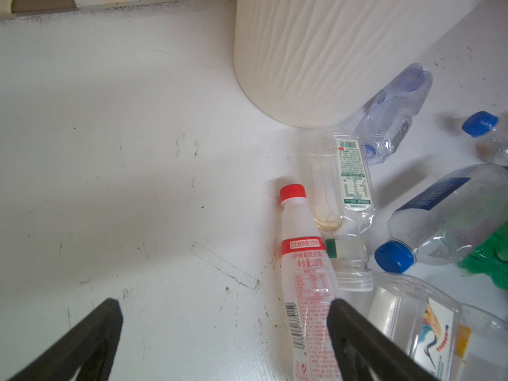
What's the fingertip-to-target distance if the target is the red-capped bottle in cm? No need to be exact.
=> 13 centimeters
